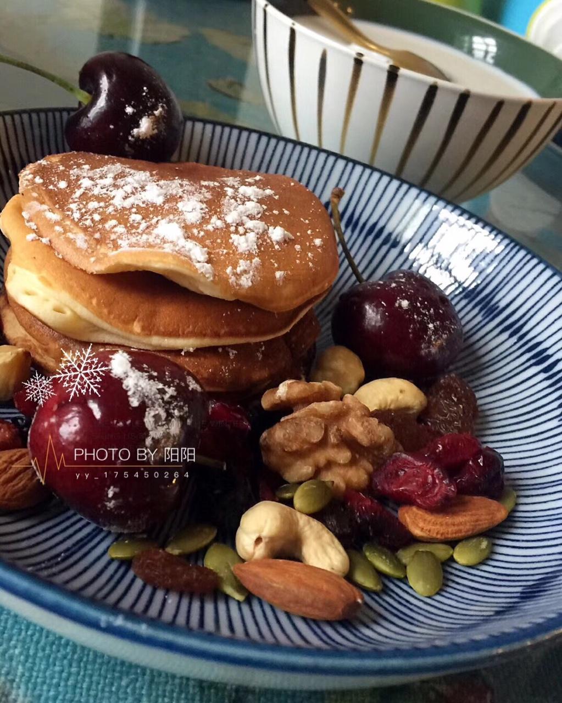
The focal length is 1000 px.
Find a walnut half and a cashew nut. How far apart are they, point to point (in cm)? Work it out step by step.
Walnut half: pixel (328, 444), depth ≈ 20.0 cm
Cashew nut: pixel (288, 537), depth ≈ 18.2 cm
Offset across the image ≈ 1.7 cm
Depth offset = 20.0 − 18.2 = 1.8 cm
Straight-line distance = √(offset across the image² + depth offset²) = √(1.7² + 1.8²) = 2.5 cm
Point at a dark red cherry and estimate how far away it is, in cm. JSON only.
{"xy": [121, 441], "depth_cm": 17.1}
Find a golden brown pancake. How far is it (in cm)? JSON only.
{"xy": [185, 225], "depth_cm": 20.0}
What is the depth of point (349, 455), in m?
0.199
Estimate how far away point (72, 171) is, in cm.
21.6
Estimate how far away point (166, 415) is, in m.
0.173
